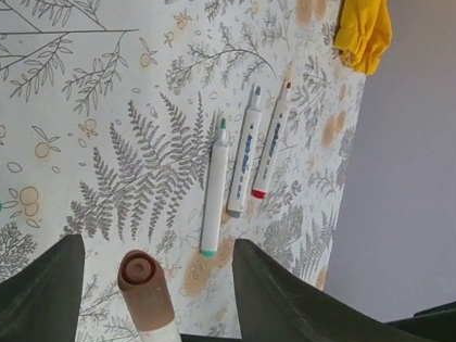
Along the camera's viewing axis, the dark brownish pen cap at (x=140, y=275) is 5 in out.
